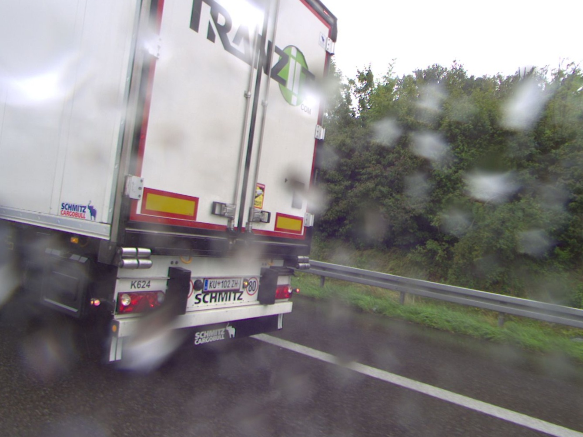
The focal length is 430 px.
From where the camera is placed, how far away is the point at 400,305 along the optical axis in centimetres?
880

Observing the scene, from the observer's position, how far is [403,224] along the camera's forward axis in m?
12.4

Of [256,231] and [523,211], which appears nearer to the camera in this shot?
[256,231]

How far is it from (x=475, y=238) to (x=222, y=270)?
27.7 feet

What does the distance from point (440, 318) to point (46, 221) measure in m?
6.83

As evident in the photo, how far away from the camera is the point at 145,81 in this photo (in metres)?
3.28

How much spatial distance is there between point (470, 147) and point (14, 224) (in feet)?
37.2

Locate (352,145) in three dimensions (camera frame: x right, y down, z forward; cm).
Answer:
(208, -237, 1447)

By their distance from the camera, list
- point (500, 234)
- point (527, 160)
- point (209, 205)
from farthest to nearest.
1. point (527, 160)
2. point (500, 234)
3. point (209, 205)

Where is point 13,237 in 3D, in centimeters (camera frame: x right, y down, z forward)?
(-244, 16, 397)

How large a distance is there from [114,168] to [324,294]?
22.4 feet

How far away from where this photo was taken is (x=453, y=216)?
41.5 ft

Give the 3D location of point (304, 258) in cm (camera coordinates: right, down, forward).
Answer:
(16, 46, 512)

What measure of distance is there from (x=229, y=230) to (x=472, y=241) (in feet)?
27.9

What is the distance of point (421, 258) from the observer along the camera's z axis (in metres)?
12.2

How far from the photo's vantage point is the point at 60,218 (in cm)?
374

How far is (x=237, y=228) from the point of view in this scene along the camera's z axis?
13.3 feet

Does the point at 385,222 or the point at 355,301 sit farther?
the point at 385,222

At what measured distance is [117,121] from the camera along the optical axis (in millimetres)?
3315

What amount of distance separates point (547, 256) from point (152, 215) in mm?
11234

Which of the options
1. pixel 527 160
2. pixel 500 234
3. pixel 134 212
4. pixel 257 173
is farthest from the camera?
pixel 527 160

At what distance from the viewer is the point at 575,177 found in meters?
10.8

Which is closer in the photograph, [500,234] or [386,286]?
[386,286]
